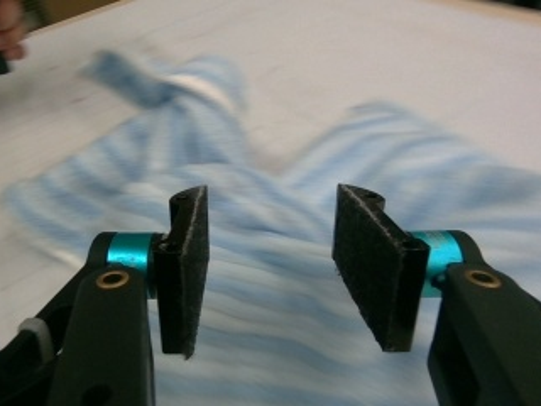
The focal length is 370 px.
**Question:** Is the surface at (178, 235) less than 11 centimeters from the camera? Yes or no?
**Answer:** Yes.

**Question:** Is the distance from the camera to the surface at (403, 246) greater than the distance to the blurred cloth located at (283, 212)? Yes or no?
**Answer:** No.

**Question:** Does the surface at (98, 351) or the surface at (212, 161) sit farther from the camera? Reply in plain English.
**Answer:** Between the surface at (98, 351) and the surface at (212, 161), the object deeper in the scene is the surface at (212, 161).

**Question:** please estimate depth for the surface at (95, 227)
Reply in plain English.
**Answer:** Measured from the camera, the surface at (95, 227) is 21.0 centimeters away.

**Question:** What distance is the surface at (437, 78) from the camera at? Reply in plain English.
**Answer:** The range from the camera to the surface at (437, 78) is 29.3 centimeters.

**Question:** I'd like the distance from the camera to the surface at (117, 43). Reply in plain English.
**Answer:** From where the picture was taken, the surface at (117, 43) is about 40.8 centimeters away.

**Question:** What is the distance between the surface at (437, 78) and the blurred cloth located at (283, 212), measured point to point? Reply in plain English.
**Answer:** The straight-line distance between the surface at (437, 78) and the blurred cloth located at (283, 212) is 17.9 centimeters.

